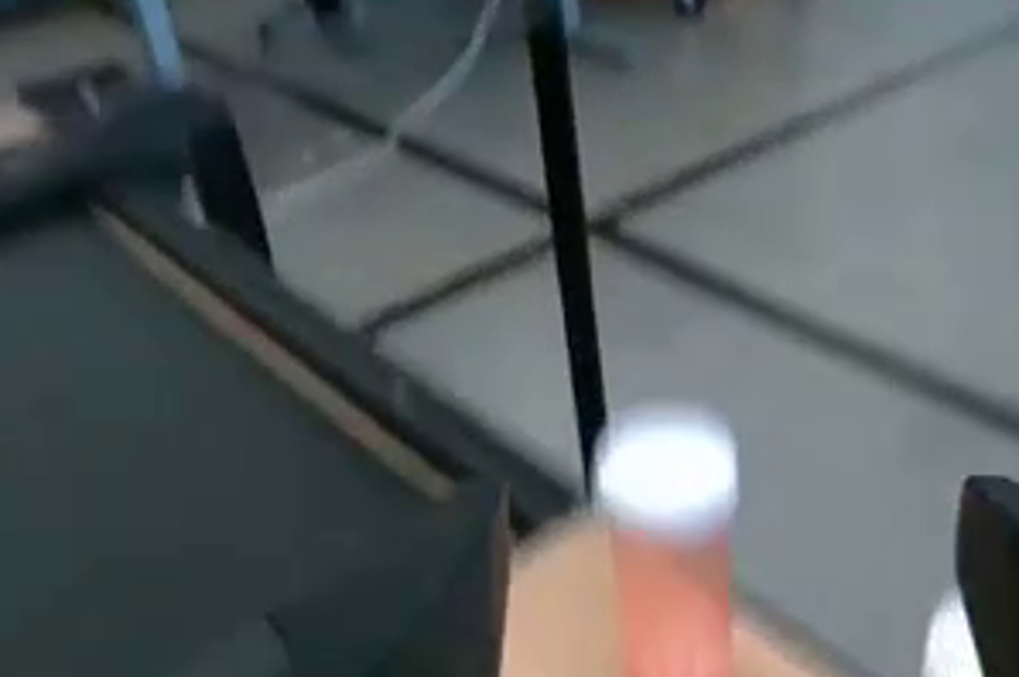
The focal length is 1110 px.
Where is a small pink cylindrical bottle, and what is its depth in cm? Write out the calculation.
Location: (668, 459)
Opposite edges: (617, 569), (730, 569)
Size in pixels = 730 - 617 = 113 px
Actual size ≈ 2.2 cm
Depth = focal length × actual size / size in pixels = 1110 × 2.2 / 113 = 21.6 cm
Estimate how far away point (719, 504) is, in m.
0.203
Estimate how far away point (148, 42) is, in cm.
261.4
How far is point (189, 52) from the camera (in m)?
3.582
